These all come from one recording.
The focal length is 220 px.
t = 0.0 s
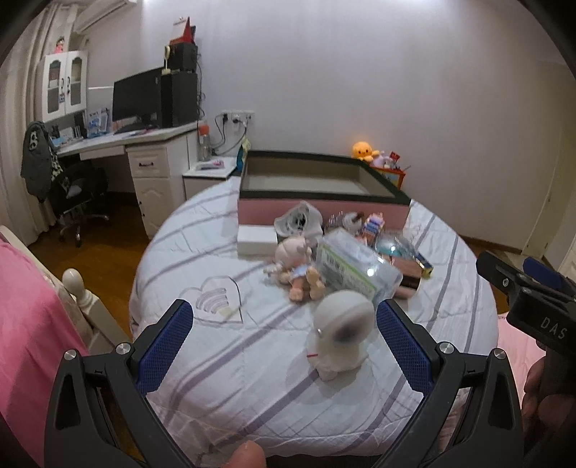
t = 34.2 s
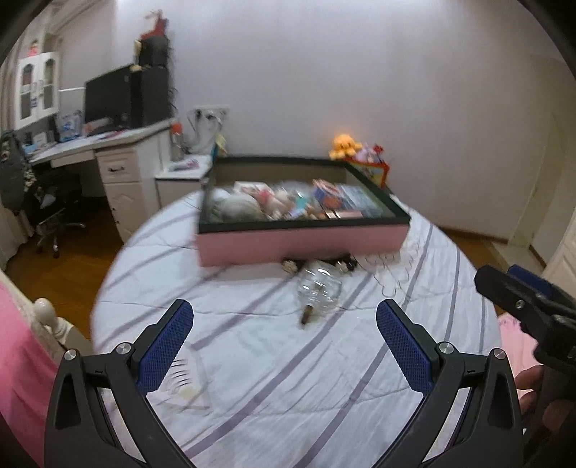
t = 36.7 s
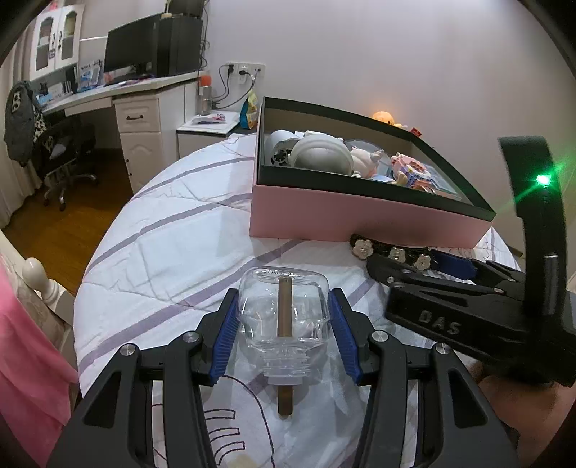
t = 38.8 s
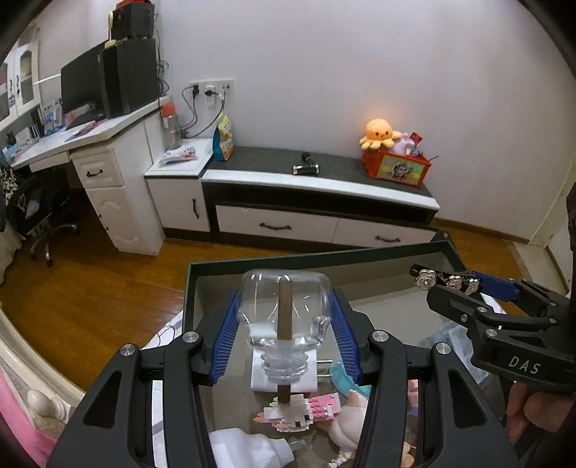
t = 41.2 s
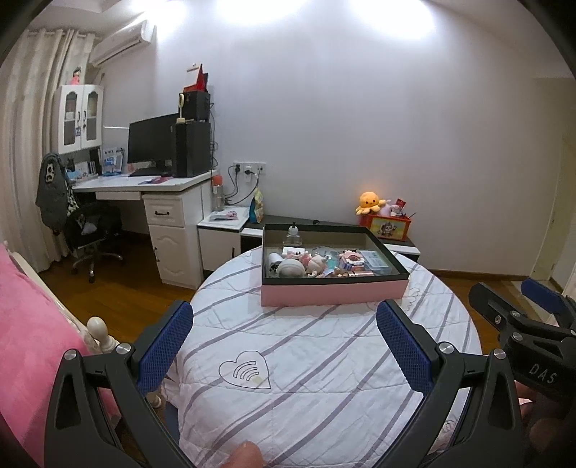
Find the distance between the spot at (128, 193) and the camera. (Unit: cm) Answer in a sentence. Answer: The spot at (128, 193) is at a depth of 117.5 centimeters.
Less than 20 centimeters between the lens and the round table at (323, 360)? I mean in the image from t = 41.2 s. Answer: Nope
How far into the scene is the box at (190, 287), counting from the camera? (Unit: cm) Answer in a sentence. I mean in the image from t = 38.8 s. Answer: Along the camera's viewing axis, the box at (190, 287) is 16.1 centimeters out.
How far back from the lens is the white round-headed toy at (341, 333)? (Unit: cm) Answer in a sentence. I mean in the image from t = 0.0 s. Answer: The depth of the white round-headed toy at (341, 333) is 13.8 centimeters.
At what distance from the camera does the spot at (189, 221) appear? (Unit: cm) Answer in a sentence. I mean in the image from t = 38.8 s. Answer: The estimated depth of the spot at (189, 221) from the camera is 110.1 centimeters.
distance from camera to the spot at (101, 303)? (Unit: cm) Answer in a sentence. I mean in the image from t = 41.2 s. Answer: Measured from the camera, the spot at (101, 303) is 112.6 centimeters away.
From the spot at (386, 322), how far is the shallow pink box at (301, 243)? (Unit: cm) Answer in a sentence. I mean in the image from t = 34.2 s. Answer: The estimated distance from the shallow pink box at (301, 243) to the spot at (386, 322) is 16.9 centimeters.
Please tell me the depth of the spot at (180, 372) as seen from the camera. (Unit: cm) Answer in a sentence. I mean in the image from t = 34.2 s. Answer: Along the camera's viewing axis, the spot at (180, 372) is 14.3 centimeters out.
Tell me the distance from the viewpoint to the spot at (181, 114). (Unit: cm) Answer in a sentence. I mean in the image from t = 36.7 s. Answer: From the lens, the spot at (181, 114) is about 101.0 centimeters away.
